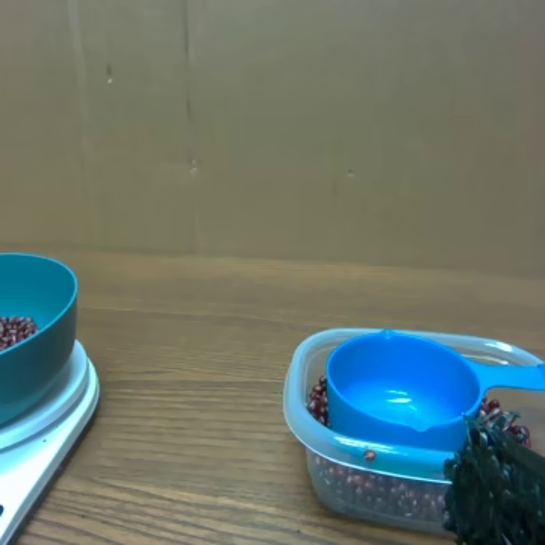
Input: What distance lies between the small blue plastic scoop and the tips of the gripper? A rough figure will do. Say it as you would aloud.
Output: Two hundred sixty-one millimetres.
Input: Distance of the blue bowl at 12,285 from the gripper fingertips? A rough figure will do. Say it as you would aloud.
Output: Three hundred fifty-six millimetres.
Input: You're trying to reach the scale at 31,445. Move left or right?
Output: Left.
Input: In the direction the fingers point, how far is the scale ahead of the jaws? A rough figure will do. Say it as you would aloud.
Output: One hundred sixty-nine millimetres.
